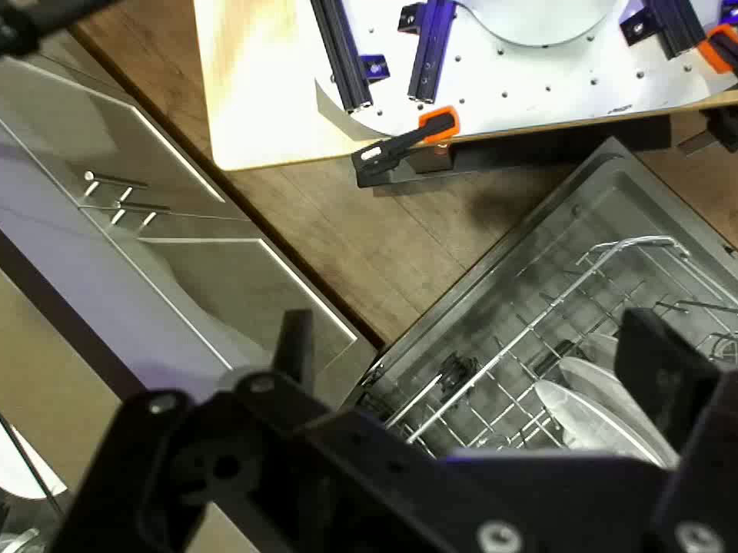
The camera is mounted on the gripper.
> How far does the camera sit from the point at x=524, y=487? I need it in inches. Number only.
3.5
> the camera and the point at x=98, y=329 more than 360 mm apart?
Yep
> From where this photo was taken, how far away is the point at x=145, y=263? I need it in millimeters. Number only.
730
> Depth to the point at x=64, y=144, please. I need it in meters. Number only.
0.810
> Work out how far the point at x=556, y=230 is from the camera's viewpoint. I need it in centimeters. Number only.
110.2
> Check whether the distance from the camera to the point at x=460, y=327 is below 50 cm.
Nope
